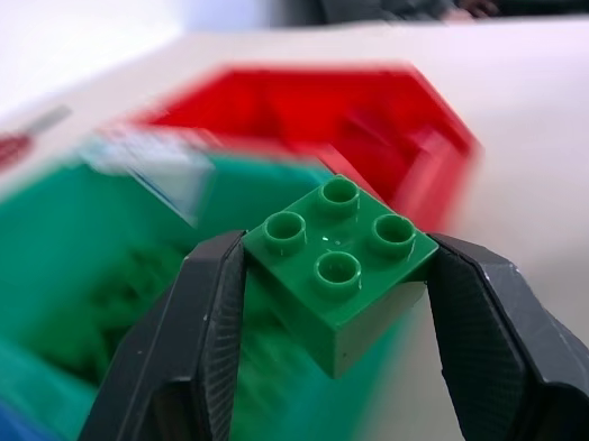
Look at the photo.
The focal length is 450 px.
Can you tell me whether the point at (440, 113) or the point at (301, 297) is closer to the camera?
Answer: The point at (301, 297).
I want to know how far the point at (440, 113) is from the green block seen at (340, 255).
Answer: 19.8cm.
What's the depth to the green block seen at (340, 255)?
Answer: 9.0cm.
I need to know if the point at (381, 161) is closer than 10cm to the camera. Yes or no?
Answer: No.
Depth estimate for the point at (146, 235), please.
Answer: 24.7cm.
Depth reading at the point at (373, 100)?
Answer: 28.1cm.
